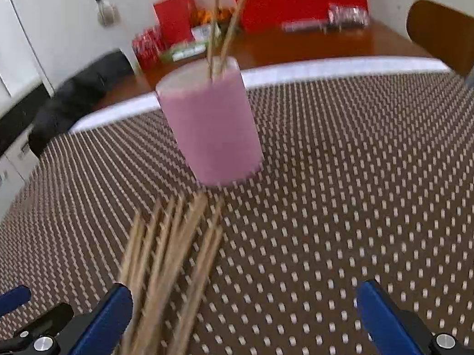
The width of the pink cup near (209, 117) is 7.7cm.
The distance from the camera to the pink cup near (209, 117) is 23.7cm.
